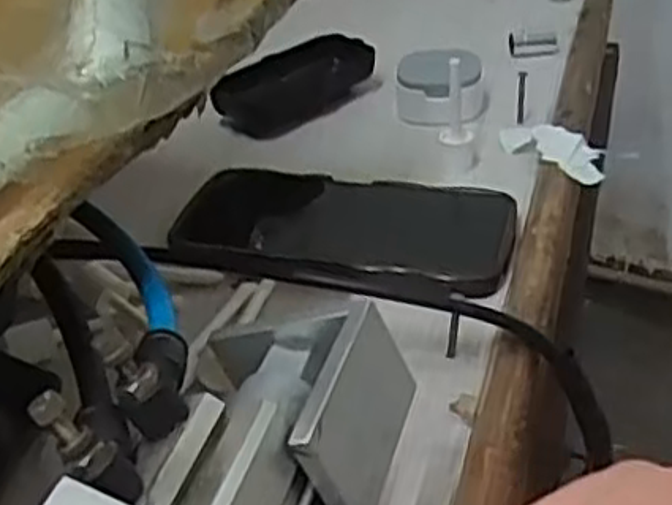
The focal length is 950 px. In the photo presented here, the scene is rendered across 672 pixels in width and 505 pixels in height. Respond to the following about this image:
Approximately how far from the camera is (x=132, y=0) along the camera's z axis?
0.33m

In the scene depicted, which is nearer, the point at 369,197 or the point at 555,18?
the point at 369,197

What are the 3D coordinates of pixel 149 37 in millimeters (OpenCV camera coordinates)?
(-62, -72, 314)

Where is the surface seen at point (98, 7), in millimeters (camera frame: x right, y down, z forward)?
(-79, -82, 314)

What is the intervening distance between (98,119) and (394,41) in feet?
2.13

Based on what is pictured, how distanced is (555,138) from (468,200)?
8.5cm

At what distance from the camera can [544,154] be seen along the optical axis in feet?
1.75

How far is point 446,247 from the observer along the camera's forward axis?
0.48 meters

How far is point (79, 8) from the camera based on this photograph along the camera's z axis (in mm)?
322

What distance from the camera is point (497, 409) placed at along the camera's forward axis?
1.201ft

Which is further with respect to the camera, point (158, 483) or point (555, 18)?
point (555, 18)

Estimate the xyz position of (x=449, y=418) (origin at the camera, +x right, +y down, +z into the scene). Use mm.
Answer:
(45, 66, 379)

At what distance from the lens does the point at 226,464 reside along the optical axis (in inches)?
9.07

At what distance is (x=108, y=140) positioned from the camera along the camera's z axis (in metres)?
0.26

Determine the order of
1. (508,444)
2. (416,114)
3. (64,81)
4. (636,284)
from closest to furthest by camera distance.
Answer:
1. (64,81)
2. (508,444)
3. (416,114)
4. (636,284)

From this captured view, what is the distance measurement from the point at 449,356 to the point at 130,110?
19.2 centimetres

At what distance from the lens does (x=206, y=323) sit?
44.5cm

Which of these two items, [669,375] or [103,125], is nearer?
[103,125]

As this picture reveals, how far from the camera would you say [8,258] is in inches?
9.28

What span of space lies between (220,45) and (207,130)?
0.27m

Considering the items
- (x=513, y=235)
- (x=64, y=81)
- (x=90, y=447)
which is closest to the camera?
(x=90, y=447)

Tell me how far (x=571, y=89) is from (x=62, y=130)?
0.43 metres

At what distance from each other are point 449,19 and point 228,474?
2.159 ft
